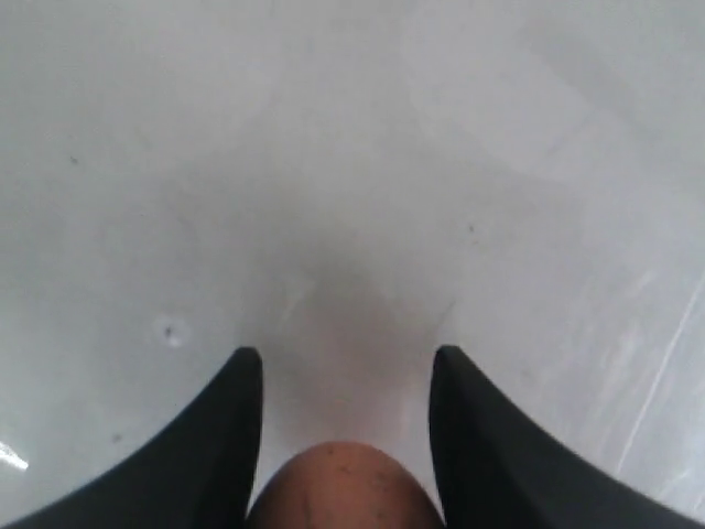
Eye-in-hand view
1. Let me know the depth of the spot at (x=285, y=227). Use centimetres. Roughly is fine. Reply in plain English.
The spot at (x=285, y=227) lies at roughly 12 centimetres from the camera.
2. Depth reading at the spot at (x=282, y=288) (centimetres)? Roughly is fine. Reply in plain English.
The distance between the lens and the spot at (x=282, y=288) is 12 centimetres.
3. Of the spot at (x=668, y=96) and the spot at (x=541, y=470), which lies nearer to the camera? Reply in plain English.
Between the spot at (x=668, y=96) and the spot at (x=541, y=470), the one closer to the camera is the spot at (x=541, y=470).
